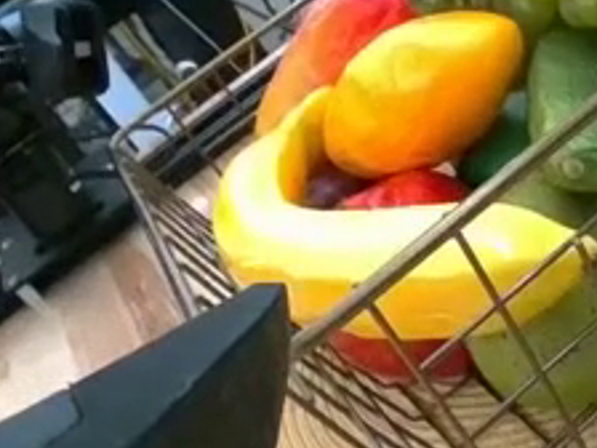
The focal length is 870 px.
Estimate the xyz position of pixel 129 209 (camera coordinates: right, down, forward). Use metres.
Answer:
(-0.133, -0.013, 0.744)

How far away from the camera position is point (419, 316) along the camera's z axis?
24.1cm

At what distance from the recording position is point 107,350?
58.5 centimetres

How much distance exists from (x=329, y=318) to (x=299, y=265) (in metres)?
0.088

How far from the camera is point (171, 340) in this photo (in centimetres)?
9.1

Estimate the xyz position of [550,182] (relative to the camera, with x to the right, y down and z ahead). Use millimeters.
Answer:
(79, -13, 262)

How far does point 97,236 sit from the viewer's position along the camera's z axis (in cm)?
73.1

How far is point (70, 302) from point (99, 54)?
204mm

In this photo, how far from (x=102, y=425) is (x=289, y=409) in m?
0.350

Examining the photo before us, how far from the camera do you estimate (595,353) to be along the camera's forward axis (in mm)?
254

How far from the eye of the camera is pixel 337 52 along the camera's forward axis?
0.390 metres

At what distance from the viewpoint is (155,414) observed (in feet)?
0.243

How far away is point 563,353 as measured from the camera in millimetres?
242

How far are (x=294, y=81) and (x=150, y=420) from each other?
338mm

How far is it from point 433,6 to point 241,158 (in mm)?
101

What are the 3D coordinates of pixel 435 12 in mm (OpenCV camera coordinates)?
(53, -82, 328)

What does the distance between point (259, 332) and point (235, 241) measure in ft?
0.725

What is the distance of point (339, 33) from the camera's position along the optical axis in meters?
0.391
